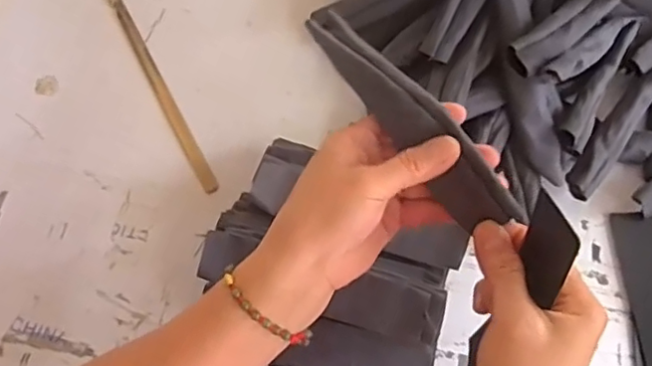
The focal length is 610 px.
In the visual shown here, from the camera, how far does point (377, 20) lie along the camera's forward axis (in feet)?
2.069

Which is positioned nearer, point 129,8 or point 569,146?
point 569,146

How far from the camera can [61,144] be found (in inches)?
24.35

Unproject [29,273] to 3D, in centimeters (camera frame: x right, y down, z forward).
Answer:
(-27.7, 8.4, 56.3)

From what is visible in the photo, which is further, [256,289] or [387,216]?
[387,216]

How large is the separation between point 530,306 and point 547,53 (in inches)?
11.76

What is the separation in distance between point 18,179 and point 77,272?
0.383 ft

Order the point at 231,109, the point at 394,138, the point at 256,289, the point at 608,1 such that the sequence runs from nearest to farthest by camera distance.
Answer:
the point at 256,289 < the point at 394,138 < the point at 608,1 < the point at 231,109

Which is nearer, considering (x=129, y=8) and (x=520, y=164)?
(x=520, y=164)

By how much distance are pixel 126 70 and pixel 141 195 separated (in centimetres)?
14.9

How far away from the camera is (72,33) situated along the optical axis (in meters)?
0.663

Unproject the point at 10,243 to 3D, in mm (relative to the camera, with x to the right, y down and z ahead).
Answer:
(-302, 58, 575)

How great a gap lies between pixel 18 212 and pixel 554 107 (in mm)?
528

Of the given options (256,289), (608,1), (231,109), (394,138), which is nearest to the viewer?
(256,289)

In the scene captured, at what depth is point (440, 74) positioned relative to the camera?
1.896ft

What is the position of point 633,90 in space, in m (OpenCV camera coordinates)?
(0.312, -0.094, 0.629)

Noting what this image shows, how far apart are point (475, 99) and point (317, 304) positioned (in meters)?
0.303

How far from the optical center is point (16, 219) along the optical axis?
1.915 feet

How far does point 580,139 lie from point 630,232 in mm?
108

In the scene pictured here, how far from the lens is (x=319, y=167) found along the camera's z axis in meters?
0.365

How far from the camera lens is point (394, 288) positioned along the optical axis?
1.573ft

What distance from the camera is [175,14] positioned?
2.261 ft

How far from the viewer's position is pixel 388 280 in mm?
481
